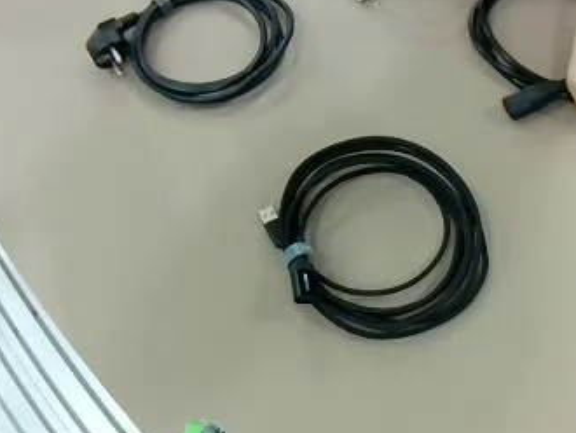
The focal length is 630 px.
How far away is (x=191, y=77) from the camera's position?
0.563 metres

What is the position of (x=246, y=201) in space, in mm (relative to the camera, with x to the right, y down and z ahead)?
(-33, -12, 500)

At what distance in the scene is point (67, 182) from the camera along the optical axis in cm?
53.3

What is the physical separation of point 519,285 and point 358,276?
12.0 centimetres

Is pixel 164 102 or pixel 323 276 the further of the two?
pixel 164 102

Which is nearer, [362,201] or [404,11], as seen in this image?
[362,201]

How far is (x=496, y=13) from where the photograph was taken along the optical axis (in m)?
0.552

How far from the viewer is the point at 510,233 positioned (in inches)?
18.04

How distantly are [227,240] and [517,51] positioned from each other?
305mm

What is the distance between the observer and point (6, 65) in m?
0.611

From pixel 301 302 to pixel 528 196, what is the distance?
0.651ft

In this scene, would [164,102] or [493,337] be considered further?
[164,102]

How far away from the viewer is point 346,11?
1.878 ft

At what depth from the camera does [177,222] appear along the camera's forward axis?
1.642ft

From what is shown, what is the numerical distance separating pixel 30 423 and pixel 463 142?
503mm

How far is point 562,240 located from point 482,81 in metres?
0.160

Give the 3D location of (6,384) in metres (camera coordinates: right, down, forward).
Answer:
(-0.308, 0.173, 0.615)

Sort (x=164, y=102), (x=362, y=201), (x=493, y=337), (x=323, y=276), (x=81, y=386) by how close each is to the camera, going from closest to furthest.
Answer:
(x=493, y=337)
(x=323, y=276)
(x=362, y=201)
(x=164, y=102)
(x=81, y=386)

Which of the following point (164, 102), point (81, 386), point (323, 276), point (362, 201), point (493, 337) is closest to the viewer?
point (493, 337)

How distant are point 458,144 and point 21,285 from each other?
47.9cm

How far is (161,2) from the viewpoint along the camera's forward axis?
584mm

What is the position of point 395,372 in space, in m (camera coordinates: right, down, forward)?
(0.074, 0.109, 0.426)

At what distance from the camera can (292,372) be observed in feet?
1.432
